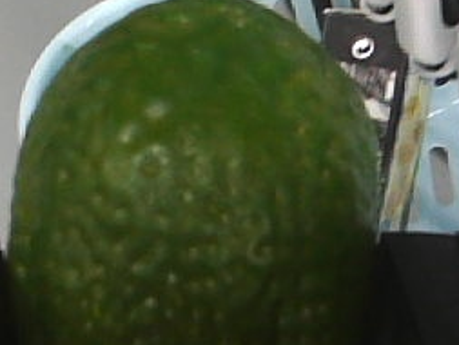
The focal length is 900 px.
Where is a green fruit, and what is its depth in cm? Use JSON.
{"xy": [191, 235], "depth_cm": 10.0}
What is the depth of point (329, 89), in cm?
11.4
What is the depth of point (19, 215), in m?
0.117
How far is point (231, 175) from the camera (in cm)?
10.1
